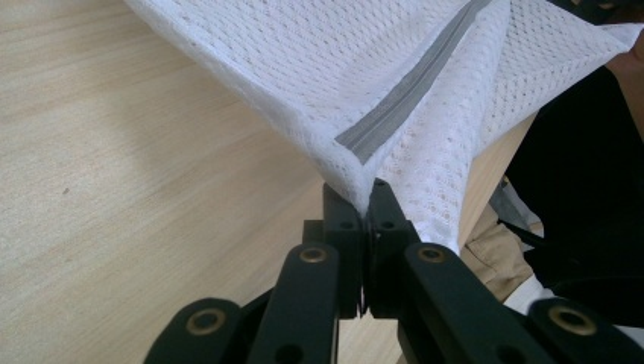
Estimate depth: the flat grey woven zipper tape at <410, 106>. Roughly 0.180 m
Please give distance of the spot at pixel <400, 64> from the flat grey woven zipper tape at <410, 106>. Roughly 0.038 m
Could you estimate how far the spot at pixel <485, 58> is from the camera? Roughly 0.207 m
